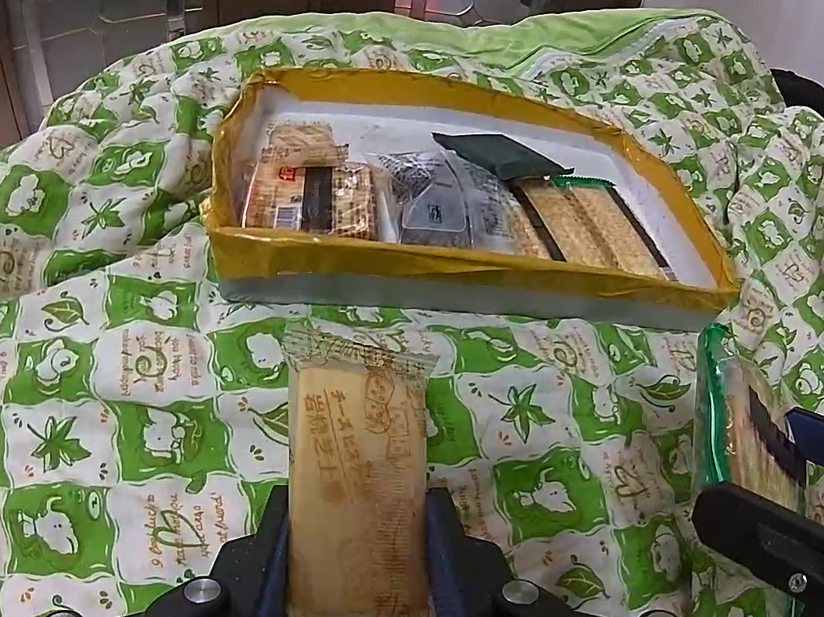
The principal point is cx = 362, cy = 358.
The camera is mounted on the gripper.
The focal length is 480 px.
Camera-frame coordinates of the long tan biscuit packet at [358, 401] (x right, y down, z forward), in cm? -> (0.0, 0.7, 12.5)
